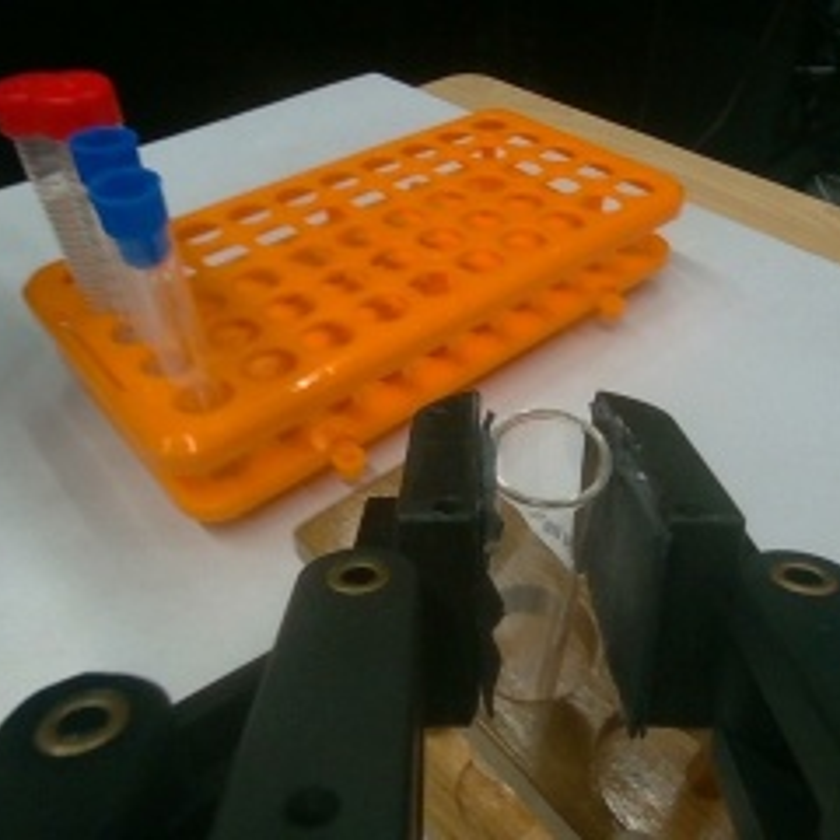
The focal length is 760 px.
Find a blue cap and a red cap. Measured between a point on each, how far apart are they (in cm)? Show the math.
Blue cap: at (124, 187), depth ≈ 17.8 cm
Red cap: at (43, 103), depth ≈ 19.5 cm
Gap in the image plane ≈ 3.9 cm
Depth gap = 19.5 − 17.8 = 1.7 cm
Distance = √(gap in the image plane² + depth gap²) = √(3.9² + 1.7²) = 4.3 cm
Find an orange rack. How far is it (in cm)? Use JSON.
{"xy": [397, 267], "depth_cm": 29.1}
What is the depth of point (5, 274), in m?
0.363
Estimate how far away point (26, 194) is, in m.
0.423
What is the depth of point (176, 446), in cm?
21.2
